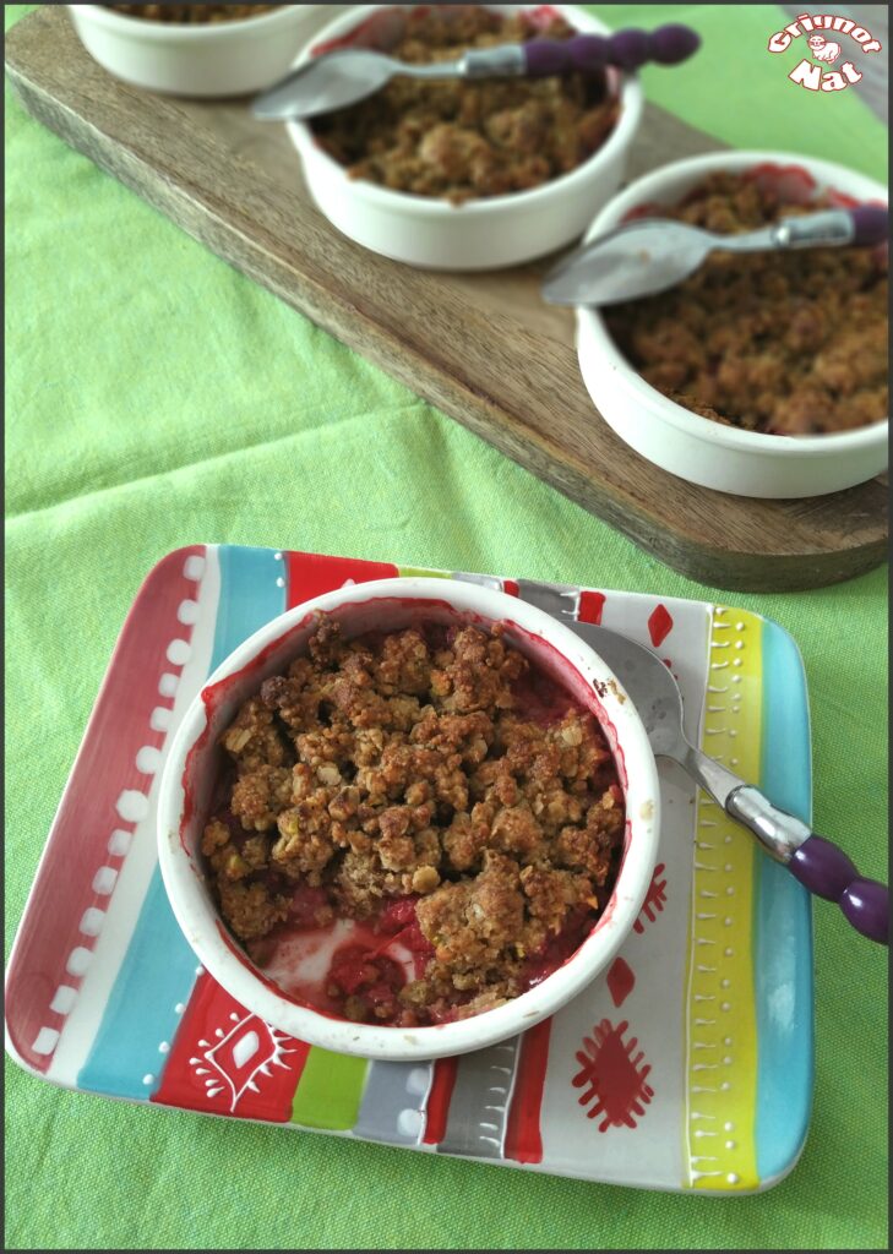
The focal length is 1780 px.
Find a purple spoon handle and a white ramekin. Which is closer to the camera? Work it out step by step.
Purple spoon handle: at (610, 50), depth ≈ 60.0 cm
White ramekin: at (391, 616), depth ≈ 49.3 cm
Depths: 49.3 < 60.0
Answer: white ramekin
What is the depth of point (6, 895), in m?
0.519
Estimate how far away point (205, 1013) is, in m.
0.459
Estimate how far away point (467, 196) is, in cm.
59.0
